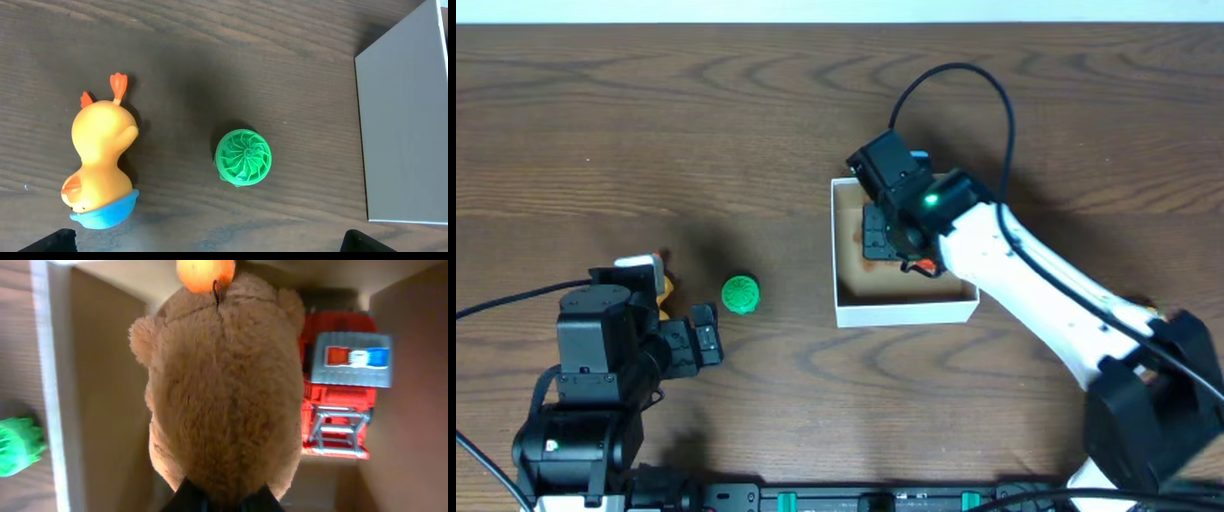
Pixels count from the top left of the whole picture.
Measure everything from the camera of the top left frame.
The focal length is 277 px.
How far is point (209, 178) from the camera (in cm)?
26.5
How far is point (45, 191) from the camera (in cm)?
24.1
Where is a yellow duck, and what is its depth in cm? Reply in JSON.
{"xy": [101, 164], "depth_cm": 21.5}
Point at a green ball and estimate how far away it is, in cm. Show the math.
Pixel: (243, 155)
Edge pixels: (214, 158), (271, 158)
Size in the image = 271 − 214 = 57 px
True size ≈ 5.3 cm
Distance = focal length × true size / size in the image = 277 × 5.3 / 57 = 25.8 cm
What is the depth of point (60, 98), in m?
0.260
